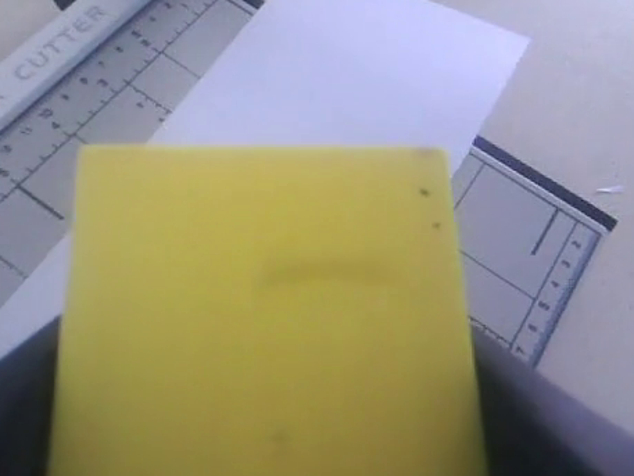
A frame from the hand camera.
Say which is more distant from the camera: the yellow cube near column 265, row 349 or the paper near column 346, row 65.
paper
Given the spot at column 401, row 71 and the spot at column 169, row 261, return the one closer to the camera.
spot at column 169, row 261
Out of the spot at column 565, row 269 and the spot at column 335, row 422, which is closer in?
spot at column 335, row 422
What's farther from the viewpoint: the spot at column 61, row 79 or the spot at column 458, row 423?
spot at column 61, row 79
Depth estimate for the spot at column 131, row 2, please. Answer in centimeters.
27.3
